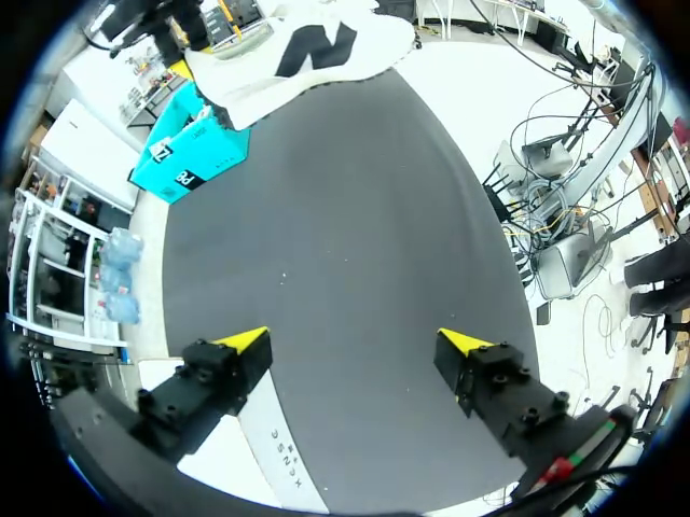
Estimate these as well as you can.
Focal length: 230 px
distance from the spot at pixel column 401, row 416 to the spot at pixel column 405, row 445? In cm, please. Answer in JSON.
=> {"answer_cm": 5.7}
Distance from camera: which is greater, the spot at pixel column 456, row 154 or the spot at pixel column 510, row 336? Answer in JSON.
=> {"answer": "spot at pixel column 456, row 154"}
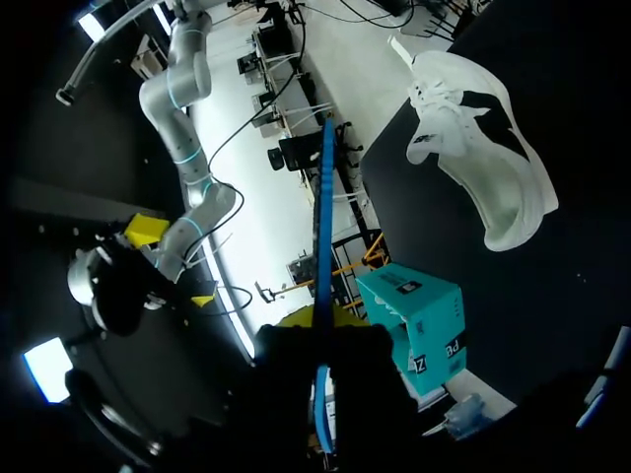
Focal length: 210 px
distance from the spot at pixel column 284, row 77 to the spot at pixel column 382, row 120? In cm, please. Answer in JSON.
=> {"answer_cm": 257.5}
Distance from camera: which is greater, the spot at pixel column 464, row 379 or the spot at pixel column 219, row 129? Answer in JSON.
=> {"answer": "spot at pixel column 219, row 129"}
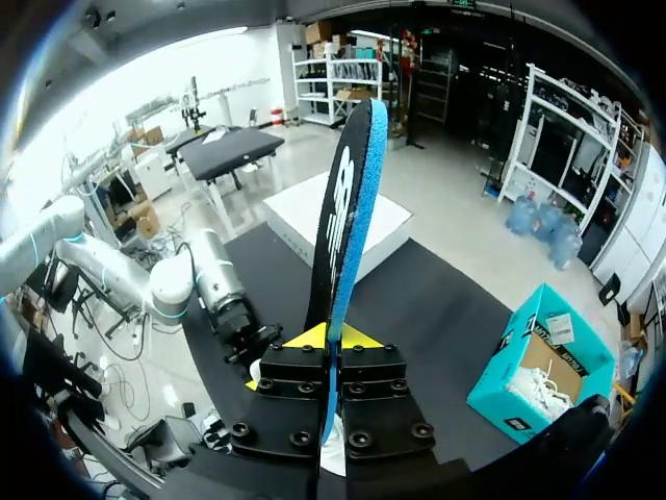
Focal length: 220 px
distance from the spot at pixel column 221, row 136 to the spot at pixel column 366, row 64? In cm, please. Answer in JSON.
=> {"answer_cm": 240.6}
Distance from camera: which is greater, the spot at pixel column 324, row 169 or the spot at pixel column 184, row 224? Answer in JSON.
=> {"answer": "spot at pixel column 324, row 169"}
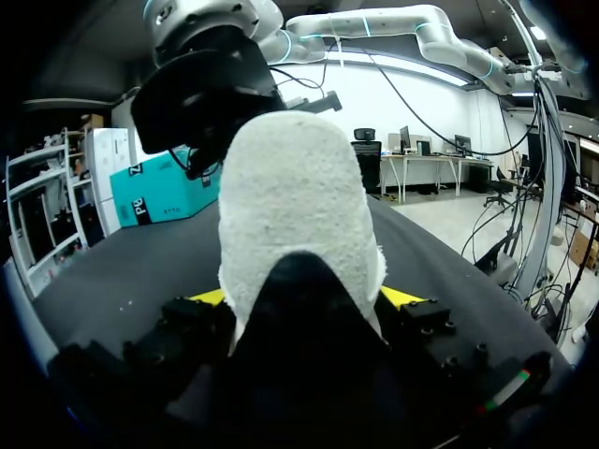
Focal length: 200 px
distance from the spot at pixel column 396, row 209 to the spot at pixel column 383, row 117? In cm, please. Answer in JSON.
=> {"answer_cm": 167.7}
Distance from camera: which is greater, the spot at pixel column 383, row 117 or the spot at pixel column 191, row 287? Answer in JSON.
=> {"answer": "spot at pixel column 383, row 117"}
